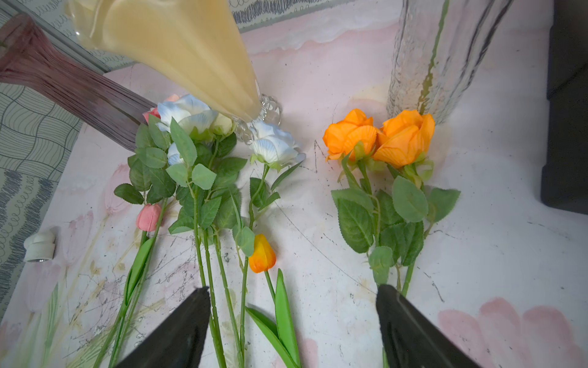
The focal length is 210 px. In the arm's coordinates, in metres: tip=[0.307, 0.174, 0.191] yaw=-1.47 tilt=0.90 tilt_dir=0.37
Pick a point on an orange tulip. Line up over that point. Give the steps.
Orange tulip: pixel (261, 253)
Where the gripper would land: (337, 282)
Error right in the picture ≈ -0.090 m
Error up in the picture ≈ 0.030 m
Picture right, in the arm's axes = (cos(yaw), sin(yaw)) = (cos(-1.47), sin(-1.47)) = (0.101, -0.995)
Picture up, in the arm's axes = (-sin(yaw), cos(yaw)) = (0.995, 0.101)
Move = error right × picture right + error up × picture up = -0.090 × (0.101, -0.995) + 0.030 × (0.995, 0.101) = (0.021, 0.093) m
New position = tip + move = (0.307, 0.174) + (0.021, 0.093) = (0.328, 0.267) m
Distance to move = √(0.021² + 0.093²) = 0.095 m
Already lined up (within 0.02 m)? 0.095 ≥ 0.02, so no
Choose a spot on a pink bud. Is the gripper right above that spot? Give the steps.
Pink bud: pixel (148, 216)
Where the gripper would land: (337, 282)
Error right in the picture ≈ -0.298 m
Error up in the picture ≈ 0.086 m
Picture right, in the arm's axes = (cos(yaw), sin(yaw)) = (cos(-1.47), sin(-1.47)) = (0.101, -0.995)
Picture up, in the arm's axes = (-sin(yaw), cos(yaw)) = (0.995, 0.101)
Move = error right × picture right + error up × picture up = -0.298 × (0.101, -0.995) + 0.086 × (0.995, 0.101) = (0.055, 0.305) m
New position = tip + move = (0.307, 0.174) + (0.055, 0.305) = (0.362, 0.479) m
Distance to move = √(0.055² + 0.305²) = 0.310 m
Lined up (within 0.02 m)? 0.310 ≥ 0.02, so no
